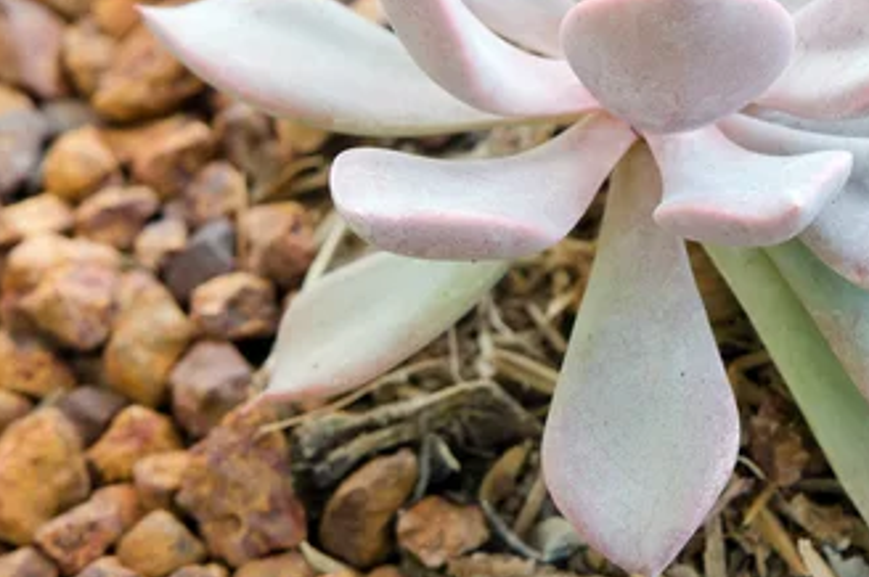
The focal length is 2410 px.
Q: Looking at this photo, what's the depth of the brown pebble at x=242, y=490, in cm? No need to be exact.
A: From the viewpoint of this photo, the brown pebble at x=242, y=490 is 29 cm away.
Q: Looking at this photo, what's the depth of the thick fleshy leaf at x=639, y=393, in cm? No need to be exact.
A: From the viewpoint of this photo, the thick fleshy leaf at x=639, y=393 is 26 cm away.
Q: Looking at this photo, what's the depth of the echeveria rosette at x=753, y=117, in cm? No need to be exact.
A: From the viewpoint of this photo, the echeveria rosette at x=753, y=117 is 28 cm away.
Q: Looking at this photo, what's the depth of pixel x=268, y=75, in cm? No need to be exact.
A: From the viewpoint of this photo, pixel x=268, y=75 is 28 cm away.
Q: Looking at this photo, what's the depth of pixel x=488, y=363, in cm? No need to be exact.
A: From the viewpoint of this photo, pixel x=488, y=363 is 30 cm away.
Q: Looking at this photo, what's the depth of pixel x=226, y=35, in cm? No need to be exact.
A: From the viewpoint of this photo, pixel x=226, y=35 is 28 cm away.
